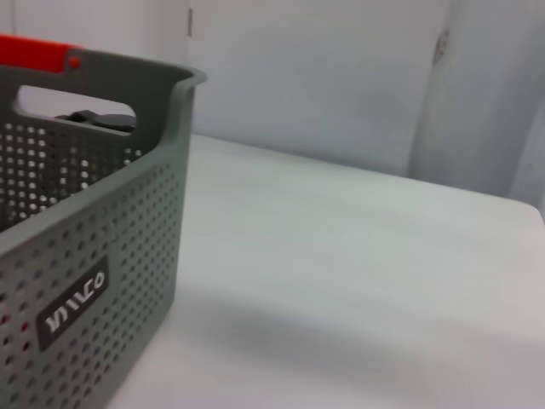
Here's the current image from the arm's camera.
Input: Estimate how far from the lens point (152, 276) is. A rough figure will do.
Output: 0.36 meters
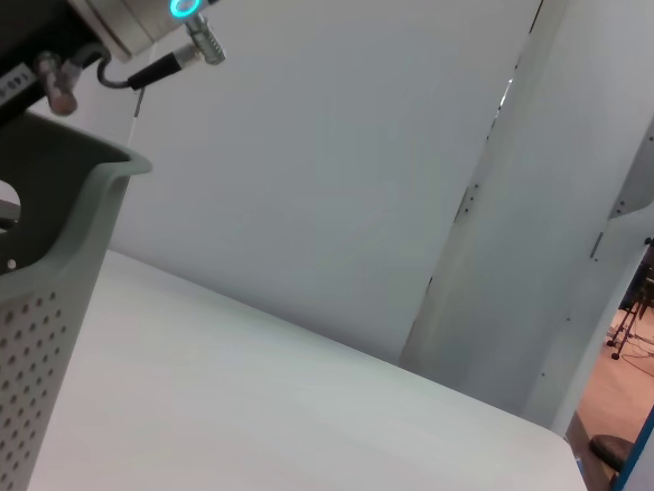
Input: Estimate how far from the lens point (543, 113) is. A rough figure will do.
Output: 0.83 meters
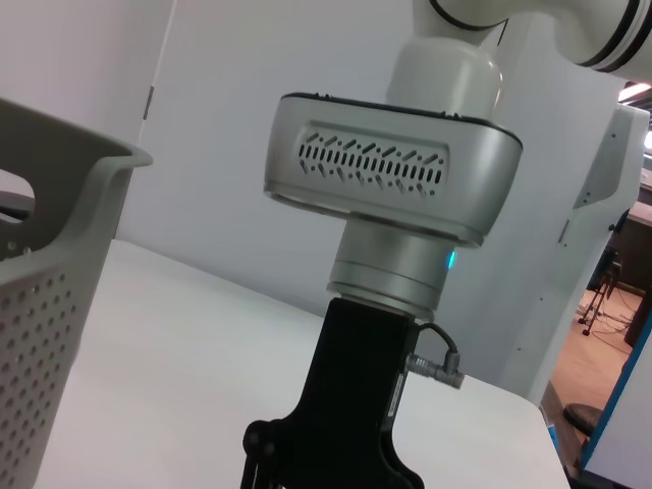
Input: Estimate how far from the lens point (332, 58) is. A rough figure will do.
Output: 0.79 meters
